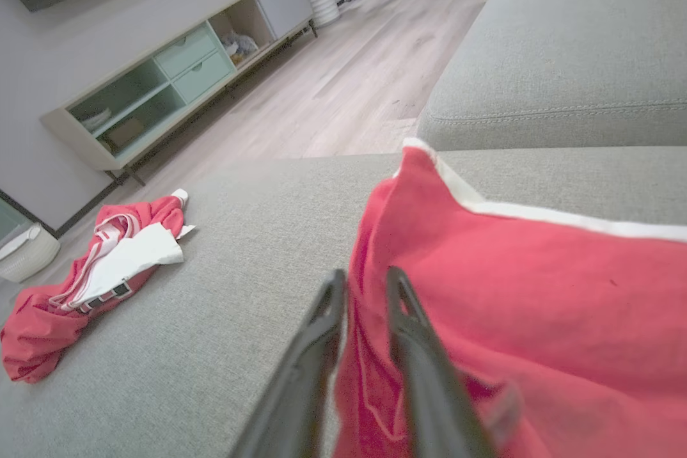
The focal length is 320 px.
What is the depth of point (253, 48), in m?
2.39
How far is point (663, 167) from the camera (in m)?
0.21
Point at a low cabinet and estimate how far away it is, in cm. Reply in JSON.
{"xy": [144, 93], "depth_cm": 190.0}
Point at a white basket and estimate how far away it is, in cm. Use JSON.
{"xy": [18, 253], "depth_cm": 148.5}
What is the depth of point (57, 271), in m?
1.49
